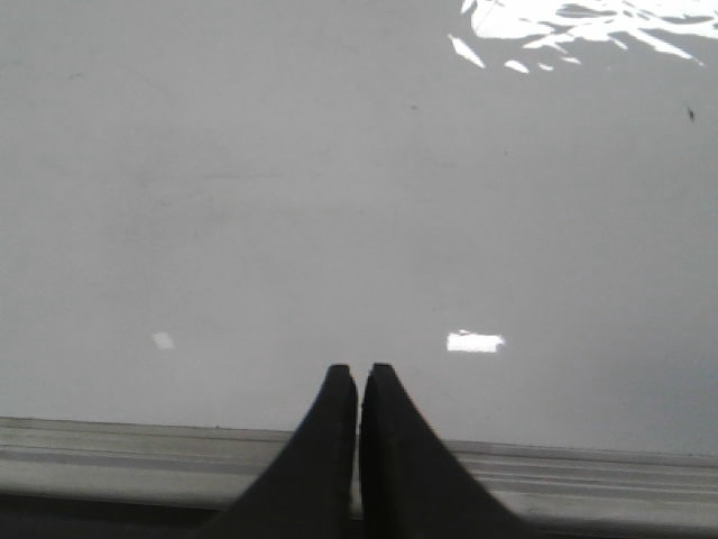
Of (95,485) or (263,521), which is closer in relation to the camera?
(263,521)

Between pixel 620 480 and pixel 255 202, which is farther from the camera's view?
pixel 255 202

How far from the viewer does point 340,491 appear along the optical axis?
7.1 centimetres

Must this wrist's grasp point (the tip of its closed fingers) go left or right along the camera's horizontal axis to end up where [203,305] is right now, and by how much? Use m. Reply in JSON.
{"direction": "left", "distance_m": 0.045}

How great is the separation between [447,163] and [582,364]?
0.225 ft

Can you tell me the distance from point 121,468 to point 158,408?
0.02 m

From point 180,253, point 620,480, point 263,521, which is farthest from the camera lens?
point 180,253

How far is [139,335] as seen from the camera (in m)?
0.16

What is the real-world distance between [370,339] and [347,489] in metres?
0.09

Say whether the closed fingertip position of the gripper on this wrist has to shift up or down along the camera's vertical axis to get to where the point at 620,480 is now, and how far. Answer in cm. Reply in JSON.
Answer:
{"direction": "down", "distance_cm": 2.5}

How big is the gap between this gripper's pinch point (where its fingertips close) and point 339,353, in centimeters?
4.3

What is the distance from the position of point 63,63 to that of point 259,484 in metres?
0.16

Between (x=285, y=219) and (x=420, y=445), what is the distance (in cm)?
9.7

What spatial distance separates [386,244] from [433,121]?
0.04 m

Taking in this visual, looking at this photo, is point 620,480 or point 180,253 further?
point 180,253

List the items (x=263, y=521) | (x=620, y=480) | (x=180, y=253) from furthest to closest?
(x=180, y=253) > (x=620, y=480) > (x=263, y=521)

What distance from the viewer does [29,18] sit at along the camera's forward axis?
0.18 m

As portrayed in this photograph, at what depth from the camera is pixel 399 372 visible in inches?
6.17

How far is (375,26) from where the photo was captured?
0.17 metres

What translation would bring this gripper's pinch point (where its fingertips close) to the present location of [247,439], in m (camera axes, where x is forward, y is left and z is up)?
(0.036, 0.030, -0.020)

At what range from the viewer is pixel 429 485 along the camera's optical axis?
0.07 metres

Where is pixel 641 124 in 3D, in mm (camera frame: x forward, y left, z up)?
(167, -84, 37)

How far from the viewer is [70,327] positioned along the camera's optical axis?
6.41 inches

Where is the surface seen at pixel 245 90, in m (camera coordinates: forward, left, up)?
(0.174, 0.036, 0.049)

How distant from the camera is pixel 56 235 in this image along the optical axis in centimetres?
16.9

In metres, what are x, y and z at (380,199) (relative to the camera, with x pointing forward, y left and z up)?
(0.167, -0.006, 0.014)

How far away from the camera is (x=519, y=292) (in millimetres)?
159
